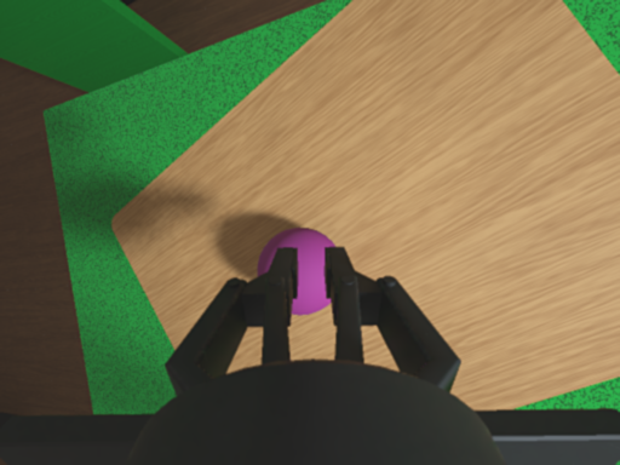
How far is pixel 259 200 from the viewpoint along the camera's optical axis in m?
0.27

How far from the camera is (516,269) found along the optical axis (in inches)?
8.11

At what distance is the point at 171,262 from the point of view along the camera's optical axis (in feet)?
1.01

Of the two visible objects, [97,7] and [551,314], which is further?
[97,7]

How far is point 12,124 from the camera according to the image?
1.75 metres

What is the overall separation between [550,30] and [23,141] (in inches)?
103.49

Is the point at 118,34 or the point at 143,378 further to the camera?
the point at 118,34

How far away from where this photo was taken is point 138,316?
33.1cm

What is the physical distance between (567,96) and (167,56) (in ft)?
4.67

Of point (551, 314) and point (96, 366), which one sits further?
point (96, 366)

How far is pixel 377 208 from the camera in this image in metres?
0.23

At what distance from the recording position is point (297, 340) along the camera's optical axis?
0.27 metres

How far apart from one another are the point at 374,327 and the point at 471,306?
3.26 inches

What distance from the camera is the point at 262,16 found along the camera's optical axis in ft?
3.88

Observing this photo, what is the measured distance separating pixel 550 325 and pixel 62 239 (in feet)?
7.66

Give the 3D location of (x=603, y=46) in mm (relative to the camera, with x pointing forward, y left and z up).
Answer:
(181, -203, 129)

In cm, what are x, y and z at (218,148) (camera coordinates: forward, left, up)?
(27.7, 9.7, 8.9)

